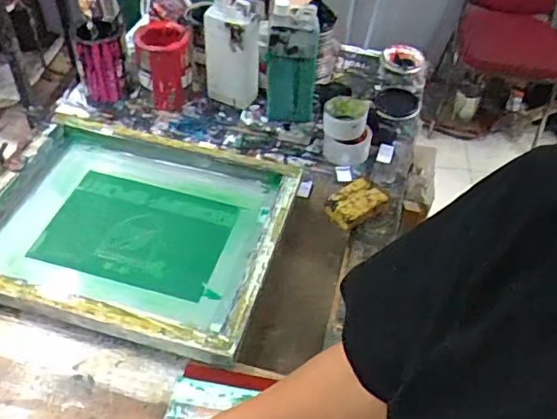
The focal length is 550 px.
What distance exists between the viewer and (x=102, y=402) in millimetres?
751

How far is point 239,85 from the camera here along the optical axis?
118.4cm

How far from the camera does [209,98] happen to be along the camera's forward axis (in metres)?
1.198

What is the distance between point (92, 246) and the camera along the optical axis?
90.9 centimetres

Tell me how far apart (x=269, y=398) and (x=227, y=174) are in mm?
582

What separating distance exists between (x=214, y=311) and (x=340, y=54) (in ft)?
2.648

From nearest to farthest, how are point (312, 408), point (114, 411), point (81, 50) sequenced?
point (312, 408), point (114, 411), point (81, 50)

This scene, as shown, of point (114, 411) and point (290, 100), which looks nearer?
point (114, 411)

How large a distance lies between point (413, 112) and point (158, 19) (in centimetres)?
59.4

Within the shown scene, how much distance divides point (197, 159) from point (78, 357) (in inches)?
17.51

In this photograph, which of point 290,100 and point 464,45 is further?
point 464,45

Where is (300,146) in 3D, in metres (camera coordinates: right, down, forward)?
(0.046, -0.132, 1.151)

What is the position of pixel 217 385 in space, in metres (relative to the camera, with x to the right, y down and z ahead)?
(-0.083, 0.239, 0.746)

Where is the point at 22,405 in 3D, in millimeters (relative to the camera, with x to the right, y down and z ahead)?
(-345, 264, 741)

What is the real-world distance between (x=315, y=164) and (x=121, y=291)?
0.454 m

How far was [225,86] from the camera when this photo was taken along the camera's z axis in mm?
1176

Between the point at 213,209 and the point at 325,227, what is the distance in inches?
8.34

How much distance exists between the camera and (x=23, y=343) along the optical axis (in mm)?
802

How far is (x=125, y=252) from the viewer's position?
919mm

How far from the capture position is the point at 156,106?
1.167m

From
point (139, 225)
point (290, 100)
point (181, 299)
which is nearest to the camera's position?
point (181, 299)

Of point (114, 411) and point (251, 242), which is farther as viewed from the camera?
point (251, 242)

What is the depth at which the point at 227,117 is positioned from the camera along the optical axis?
3.882ft
